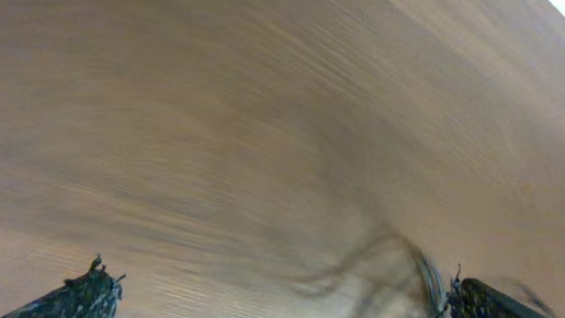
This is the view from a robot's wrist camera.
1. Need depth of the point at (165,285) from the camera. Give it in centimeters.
It's 23.6 cm away.
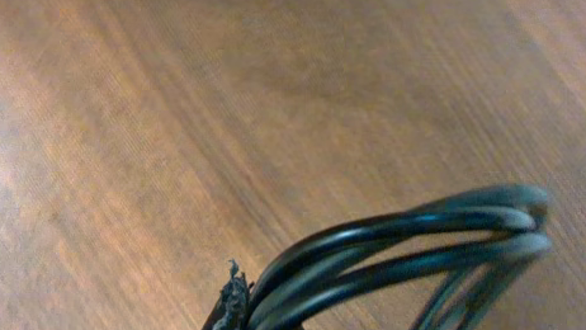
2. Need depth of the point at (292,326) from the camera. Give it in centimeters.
It's 7.2 cm away.
